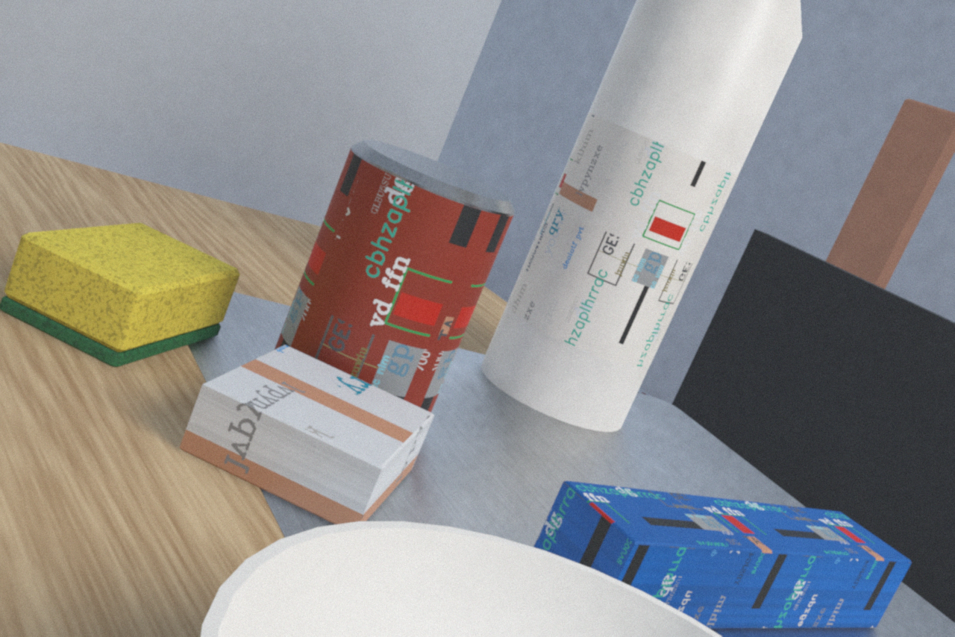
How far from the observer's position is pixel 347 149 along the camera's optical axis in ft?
2.957

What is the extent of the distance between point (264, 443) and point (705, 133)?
0.297m

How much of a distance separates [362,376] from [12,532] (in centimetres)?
17.5

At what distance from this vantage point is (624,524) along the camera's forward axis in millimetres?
373

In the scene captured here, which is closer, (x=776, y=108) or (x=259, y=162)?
(x=259, y=162)

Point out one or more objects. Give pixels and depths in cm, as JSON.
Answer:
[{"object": "box", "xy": [307, 434], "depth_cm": 36.3}, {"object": "can", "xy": [397, 270], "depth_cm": 43.2}]

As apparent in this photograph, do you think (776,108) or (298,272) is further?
(776,108)

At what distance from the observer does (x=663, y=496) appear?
16.47 inches

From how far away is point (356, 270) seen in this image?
1.430ft

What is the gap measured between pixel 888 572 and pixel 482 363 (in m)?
0.250

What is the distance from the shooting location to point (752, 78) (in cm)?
55.1

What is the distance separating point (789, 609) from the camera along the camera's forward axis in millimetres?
432

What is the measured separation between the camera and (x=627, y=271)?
0.568 meters

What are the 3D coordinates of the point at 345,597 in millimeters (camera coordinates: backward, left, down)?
(-253, 31, 65)

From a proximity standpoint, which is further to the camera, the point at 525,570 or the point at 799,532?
the point at 799,532

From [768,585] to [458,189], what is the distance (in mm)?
194

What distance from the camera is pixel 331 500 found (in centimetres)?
36.5

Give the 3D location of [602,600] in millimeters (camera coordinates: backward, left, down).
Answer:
(-282, -32, 73)
